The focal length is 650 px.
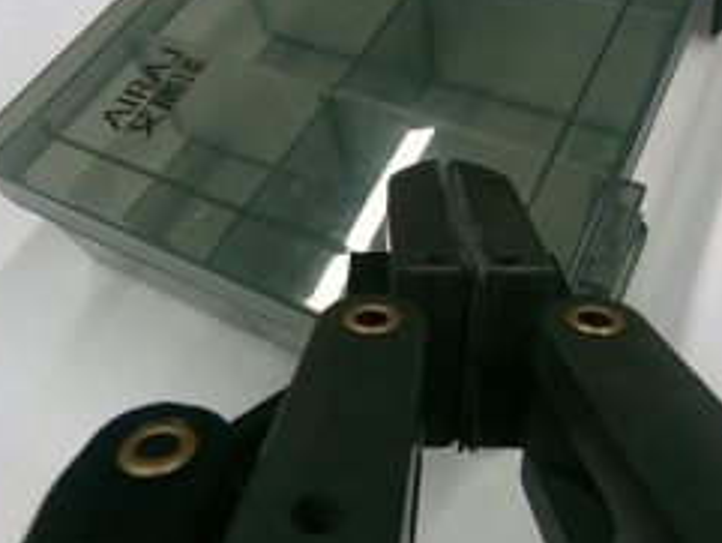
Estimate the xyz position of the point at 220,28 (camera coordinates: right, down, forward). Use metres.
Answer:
(-0.043, -0.075, 0.200)

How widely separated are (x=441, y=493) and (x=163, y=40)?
127 mm

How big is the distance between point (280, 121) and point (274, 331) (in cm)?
4.8

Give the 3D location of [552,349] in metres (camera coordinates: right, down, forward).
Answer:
(0.022, 0.009, 0.073)

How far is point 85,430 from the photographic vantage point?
0.533 feet

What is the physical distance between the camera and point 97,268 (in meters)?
0.188

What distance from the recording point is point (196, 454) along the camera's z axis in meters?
0.062

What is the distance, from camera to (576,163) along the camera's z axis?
0.410ft

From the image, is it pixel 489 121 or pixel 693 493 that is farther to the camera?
pixel 489 121

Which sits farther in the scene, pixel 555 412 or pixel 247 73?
pixel 247 73

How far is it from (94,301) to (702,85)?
184 millimetres

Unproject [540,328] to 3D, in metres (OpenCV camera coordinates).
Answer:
(0.021, 0.007, 0.077)

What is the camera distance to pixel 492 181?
4.28 inches

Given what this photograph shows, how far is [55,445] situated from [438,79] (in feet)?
0.464

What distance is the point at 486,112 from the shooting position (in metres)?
0.188

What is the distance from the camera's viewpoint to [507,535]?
134mm

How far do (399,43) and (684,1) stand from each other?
69mm

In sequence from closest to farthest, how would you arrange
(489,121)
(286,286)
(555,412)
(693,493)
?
(693,493), (555,412), (286,286), (489,121)

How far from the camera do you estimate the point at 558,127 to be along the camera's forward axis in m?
0.181

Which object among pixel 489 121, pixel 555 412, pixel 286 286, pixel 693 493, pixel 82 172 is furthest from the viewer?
pixel 489 121

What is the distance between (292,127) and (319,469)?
4.07 inches

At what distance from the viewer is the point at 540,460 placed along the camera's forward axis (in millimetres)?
82

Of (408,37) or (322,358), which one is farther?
(408,37)
